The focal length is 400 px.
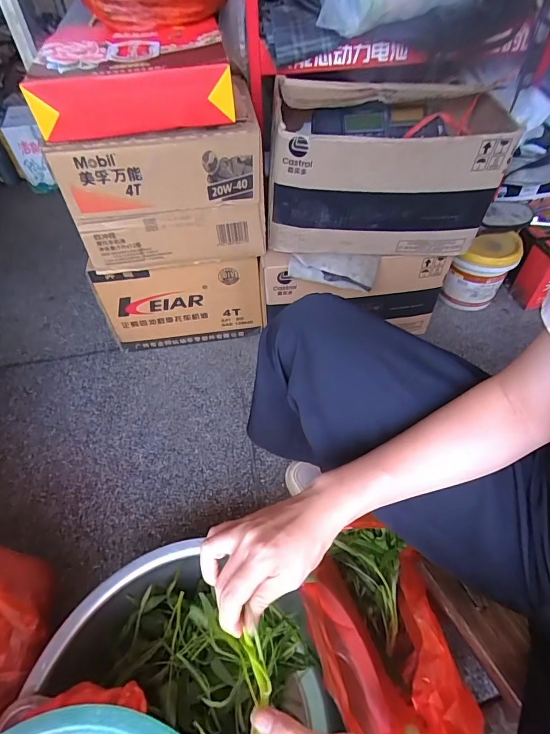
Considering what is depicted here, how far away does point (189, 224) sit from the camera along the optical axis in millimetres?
749

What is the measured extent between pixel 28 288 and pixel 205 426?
0.71 m

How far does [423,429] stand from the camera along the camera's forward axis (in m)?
0.38

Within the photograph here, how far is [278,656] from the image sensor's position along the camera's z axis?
1.874 feet

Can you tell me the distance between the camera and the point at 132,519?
730 millimetres

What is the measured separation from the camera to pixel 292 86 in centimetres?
74.4

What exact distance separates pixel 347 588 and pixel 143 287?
2.278 ft

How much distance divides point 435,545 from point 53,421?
77.4cm

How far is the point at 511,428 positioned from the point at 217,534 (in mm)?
278

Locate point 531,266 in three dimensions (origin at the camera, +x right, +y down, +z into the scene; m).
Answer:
(0.639, -0.250, 0.998)

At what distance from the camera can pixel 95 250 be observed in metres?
0.76

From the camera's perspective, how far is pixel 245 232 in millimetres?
779

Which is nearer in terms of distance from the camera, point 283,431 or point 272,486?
point 283,431

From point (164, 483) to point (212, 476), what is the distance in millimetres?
93

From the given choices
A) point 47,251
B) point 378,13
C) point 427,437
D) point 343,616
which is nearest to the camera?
point 427,437

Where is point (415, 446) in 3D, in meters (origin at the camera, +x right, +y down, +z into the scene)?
(0.129, 0.073, 0.369)

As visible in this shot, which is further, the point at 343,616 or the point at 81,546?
the point at 81,546

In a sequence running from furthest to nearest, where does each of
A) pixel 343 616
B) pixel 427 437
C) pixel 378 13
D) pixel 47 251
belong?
1. pixel 47 251
2. pixel 378 13
3. pixel 343 616
4. pixel 427 437

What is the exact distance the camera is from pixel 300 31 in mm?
694

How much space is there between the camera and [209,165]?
678 millimetres

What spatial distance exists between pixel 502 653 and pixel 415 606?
95 mm

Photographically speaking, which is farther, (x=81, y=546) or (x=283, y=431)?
(x=81, y=546)

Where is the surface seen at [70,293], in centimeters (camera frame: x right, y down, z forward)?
(-58.6, -21.1, 114.8)
